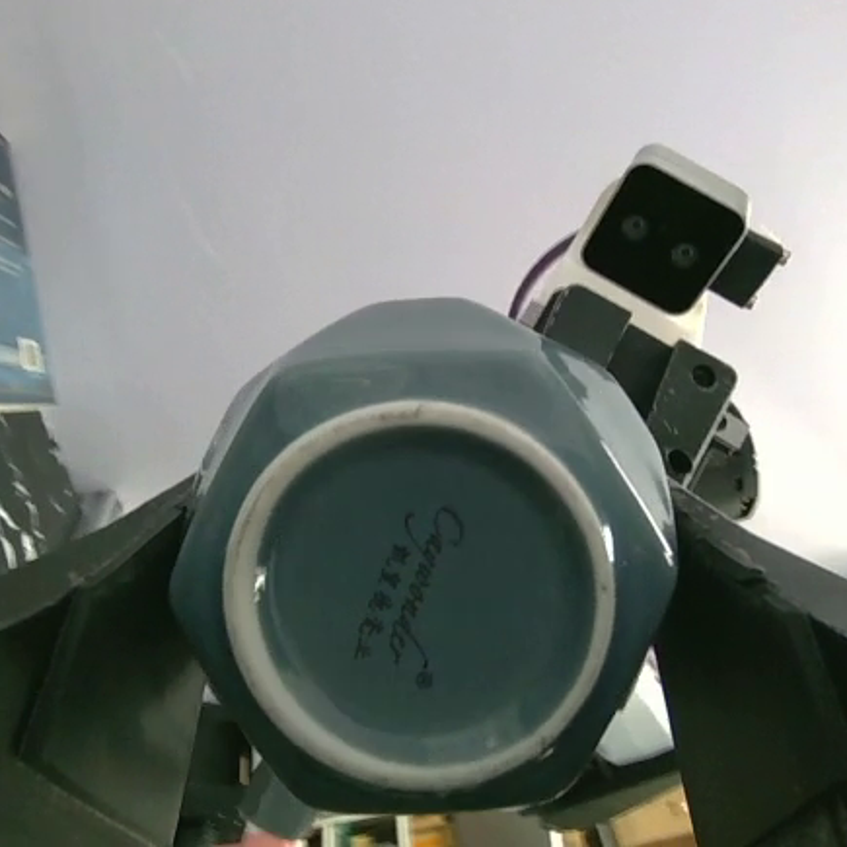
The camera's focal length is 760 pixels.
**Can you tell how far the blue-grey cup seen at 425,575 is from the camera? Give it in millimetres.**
90 millimetres

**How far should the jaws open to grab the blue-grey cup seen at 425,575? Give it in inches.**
2.5 inches

